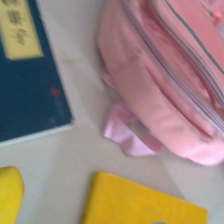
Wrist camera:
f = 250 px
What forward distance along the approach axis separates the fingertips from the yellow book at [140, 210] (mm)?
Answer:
Approximately 93 mm.
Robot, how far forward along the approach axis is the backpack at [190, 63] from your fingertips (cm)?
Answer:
Approximately 22.6 cm.
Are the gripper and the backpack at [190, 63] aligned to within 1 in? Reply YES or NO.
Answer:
NO.
